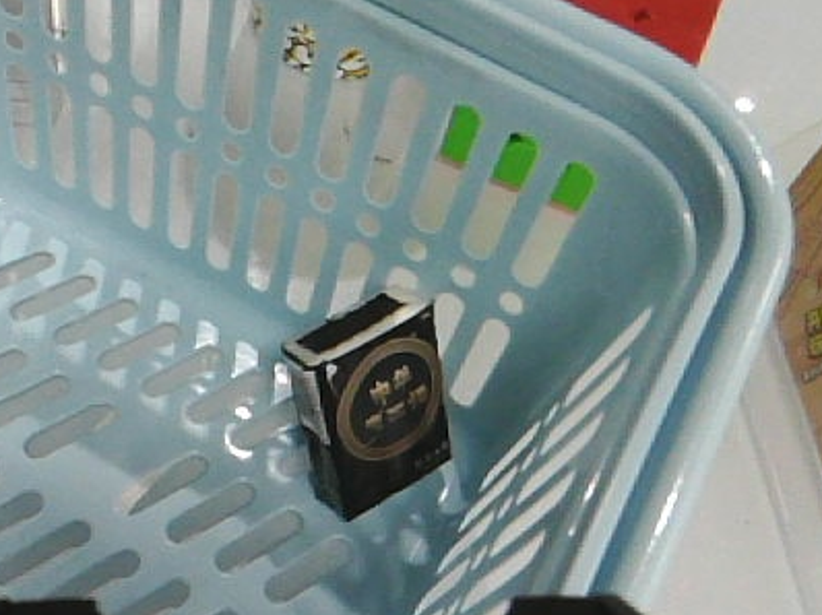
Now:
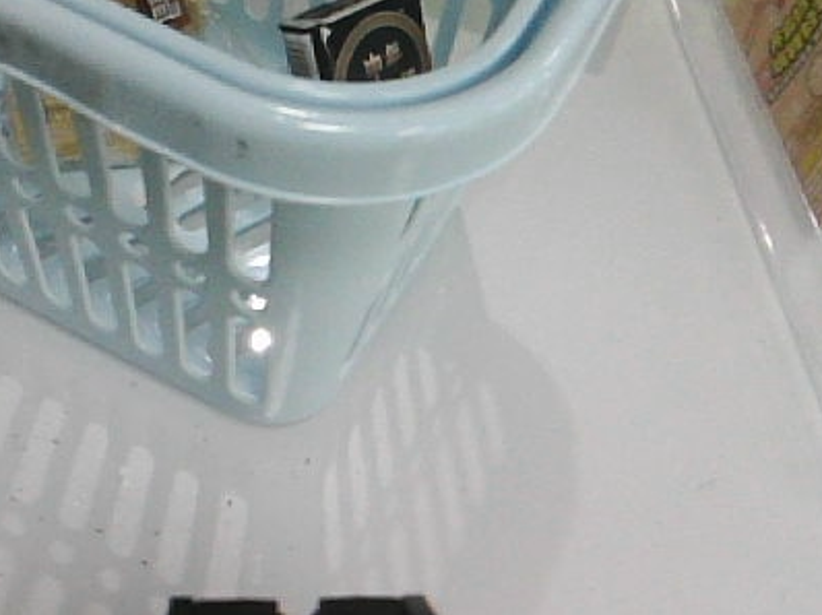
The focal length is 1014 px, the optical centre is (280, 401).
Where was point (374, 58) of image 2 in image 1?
[382, 385]
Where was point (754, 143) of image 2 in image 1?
[786, 424]
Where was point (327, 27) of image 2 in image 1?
[333, 364]
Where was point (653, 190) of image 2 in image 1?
hidden
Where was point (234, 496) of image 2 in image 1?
out of view
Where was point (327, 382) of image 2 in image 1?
out of view
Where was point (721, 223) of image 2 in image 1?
[749, 526]
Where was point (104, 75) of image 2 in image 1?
out of view
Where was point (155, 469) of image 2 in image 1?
out of view
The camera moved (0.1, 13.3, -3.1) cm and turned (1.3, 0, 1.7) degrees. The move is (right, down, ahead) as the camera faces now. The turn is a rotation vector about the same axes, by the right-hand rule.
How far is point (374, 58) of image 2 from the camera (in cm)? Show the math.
In image 1: (382, 385)
Lens distortion: small
Corrected for the turn = (382, 385) rotated by (-1.3, 0, -1.7) degrees = (382, 405)
Shift in y = 405 - 58 = 347 px
Pixels from centre = 405 - 401 = 4 px
Depth = (focal length * move down - pixels from centre * move ahead) / shift = (1014 * 13.3 - 4 * (-3.1)) / 347 = (13486.2 - (-12.4)) / 347 = 13498.6 / 347 = 38.9 cm
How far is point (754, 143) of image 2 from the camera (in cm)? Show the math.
In image 1: (786, 424)
Lens distortion: small
Corrected for the turn = (786, 424) rotated by (-1.3, 0, -1.7) degrees = (787, 432)
Shift in y = 432 - 143 = 289 px
Pixels from centre = 432 - 401 = 31 px
Depth = (focal length * move down - pixels from centre * move ahead) / shift = (1014 * 13.3 - 31 * (-3.1)) / 289 = (13486.2 - (-96.1)) / 289 = 13582.3 / 289 = 47.0 cm
